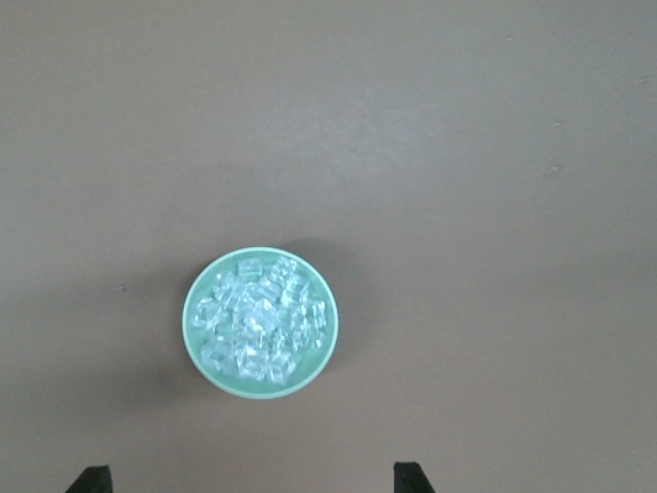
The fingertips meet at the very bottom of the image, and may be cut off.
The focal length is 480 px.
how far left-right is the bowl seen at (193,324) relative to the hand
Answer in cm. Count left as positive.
6.8

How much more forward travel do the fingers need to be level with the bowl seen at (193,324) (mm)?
263

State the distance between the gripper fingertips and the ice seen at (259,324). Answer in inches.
10.5

